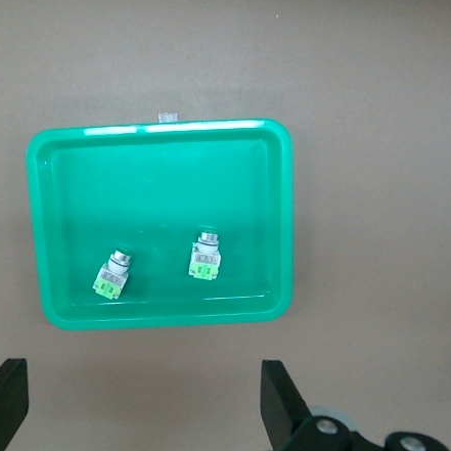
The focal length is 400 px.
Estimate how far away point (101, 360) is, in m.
0.570
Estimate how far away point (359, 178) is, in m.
0.528
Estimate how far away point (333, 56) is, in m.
0.502
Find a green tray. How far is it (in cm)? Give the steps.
Position in the image: (137, 188)
Edges: (34, 231), (291, 218)
Span in pixels = √((291 - 34)² + (231 - 218)²) = 257 px
Real span ≈ 33.2 cm
Depth = focal length × real span / span in pixels = 400 × 33.2 / 257 = 51.7 cm
